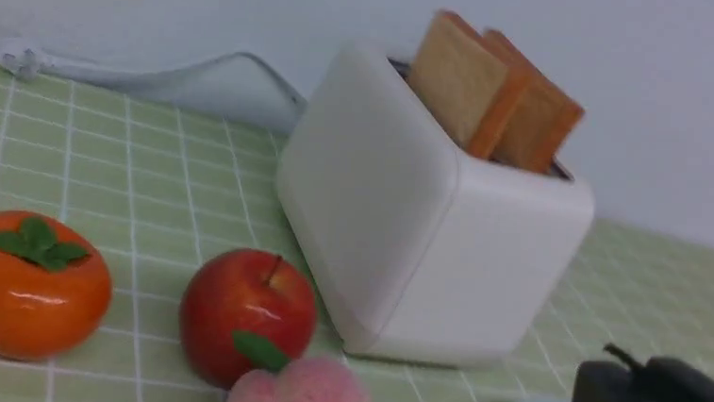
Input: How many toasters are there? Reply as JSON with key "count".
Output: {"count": 1}
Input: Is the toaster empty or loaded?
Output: loaded with bread
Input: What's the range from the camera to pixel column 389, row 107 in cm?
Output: 57.0
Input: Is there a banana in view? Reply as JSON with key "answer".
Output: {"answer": "no"}
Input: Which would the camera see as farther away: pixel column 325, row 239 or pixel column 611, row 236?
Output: pixel column 611, row 236
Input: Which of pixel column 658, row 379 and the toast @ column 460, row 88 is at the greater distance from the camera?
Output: toast @ column 460, row 88
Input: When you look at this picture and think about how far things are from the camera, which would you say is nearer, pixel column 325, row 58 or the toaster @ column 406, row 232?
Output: toaster @ column 406, row 232
